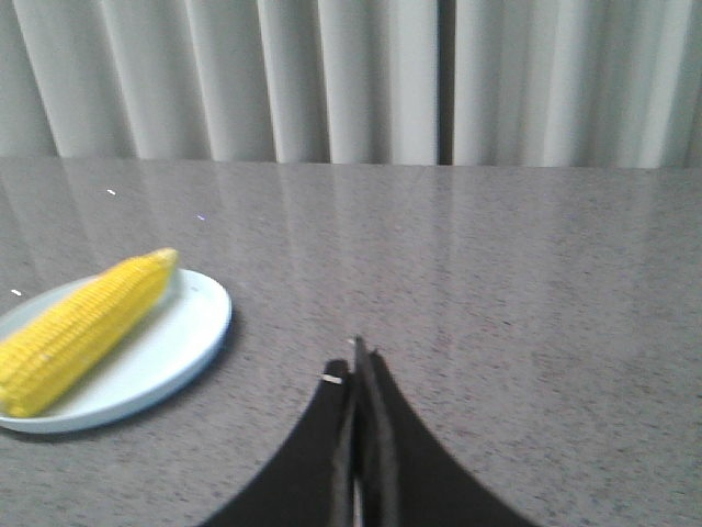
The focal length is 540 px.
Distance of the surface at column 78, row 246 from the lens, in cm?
59.2
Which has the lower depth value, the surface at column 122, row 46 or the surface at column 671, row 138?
surface at column 671, row 138
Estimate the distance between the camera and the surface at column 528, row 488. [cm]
28.1
